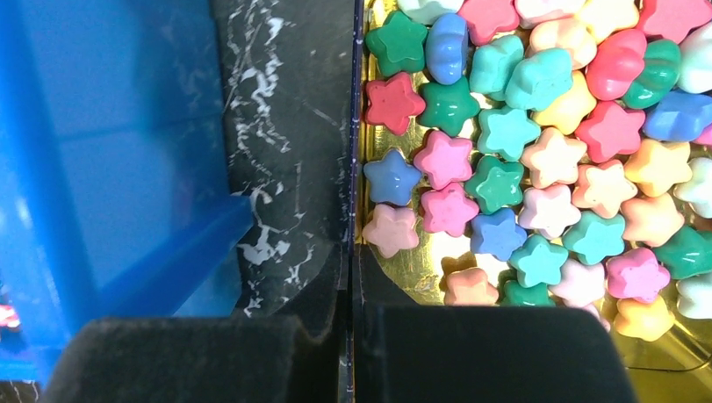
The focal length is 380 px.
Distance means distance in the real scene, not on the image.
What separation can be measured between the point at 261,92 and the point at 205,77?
0.083 feet

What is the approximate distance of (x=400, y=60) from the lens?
0.475 feet

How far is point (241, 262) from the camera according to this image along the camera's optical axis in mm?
196

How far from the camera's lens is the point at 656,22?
0.441 feet

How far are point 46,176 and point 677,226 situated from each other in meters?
0.207

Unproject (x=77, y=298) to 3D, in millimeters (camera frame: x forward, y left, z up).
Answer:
(80, 59, -20)

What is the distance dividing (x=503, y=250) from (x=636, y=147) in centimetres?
6.4

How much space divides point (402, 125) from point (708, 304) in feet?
0.493

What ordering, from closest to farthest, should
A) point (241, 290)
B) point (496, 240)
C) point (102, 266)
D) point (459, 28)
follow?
1. point (102, 266)
2. point (459, 28)
3. point (496, 240)
4. point (241, 290)

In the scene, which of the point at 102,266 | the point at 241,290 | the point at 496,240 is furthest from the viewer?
the point at 241,290

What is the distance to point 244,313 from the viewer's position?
205 millimetres

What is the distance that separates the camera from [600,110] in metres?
0.144

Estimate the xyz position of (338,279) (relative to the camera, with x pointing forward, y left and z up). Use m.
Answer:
(0.104, 0.005, -0.021)

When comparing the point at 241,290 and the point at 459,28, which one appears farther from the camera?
the point at 241,290

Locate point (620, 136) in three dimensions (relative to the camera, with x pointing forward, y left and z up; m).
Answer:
(0.144, -0.101, 0.025)

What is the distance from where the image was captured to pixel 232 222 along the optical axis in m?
0.162

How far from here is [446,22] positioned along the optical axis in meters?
0.138

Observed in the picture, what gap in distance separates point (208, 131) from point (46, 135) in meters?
0.086

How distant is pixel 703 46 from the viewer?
0.133 m

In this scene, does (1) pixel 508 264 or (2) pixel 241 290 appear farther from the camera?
(2) pixel 241 290

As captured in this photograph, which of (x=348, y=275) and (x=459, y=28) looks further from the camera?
(x=459, y=28)

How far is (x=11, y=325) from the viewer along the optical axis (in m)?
0.169

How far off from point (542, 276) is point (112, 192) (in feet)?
0.525
